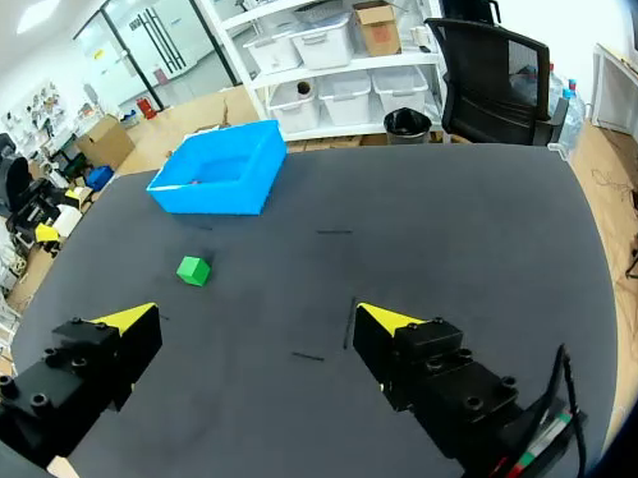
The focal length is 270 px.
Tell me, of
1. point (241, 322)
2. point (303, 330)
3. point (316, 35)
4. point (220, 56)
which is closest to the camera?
point (303, 330)

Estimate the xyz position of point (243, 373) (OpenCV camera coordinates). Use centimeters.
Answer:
(-7.5, 15.0, 26.2)

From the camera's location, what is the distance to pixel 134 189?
1.906 feet

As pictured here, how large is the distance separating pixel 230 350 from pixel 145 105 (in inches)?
167.93

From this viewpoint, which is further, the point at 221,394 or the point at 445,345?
the point at 221,394

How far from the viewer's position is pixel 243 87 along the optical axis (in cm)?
270.7

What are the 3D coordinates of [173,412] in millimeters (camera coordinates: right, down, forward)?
(-158, 214, 239)

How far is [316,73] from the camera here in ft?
3.971

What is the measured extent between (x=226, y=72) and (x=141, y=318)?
3.796 m

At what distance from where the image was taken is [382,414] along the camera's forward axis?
20.8 cm

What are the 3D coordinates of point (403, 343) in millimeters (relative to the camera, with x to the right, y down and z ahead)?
(28, 33, 80)

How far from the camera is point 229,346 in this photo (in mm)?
285

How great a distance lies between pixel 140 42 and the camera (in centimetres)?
244.7

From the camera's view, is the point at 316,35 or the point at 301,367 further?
the point at 316,35

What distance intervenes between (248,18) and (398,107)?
931mm

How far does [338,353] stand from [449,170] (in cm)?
29.3

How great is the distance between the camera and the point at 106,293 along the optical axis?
0.378m

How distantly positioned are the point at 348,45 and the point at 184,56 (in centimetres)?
296.4

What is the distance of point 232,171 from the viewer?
499 millimetres

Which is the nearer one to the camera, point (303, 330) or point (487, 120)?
point (303, 330)

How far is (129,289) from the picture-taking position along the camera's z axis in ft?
1.222

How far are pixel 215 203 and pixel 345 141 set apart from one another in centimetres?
134.9

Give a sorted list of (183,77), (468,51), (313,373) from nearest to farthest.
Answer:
(313,373) → (468,51) → (183,77)
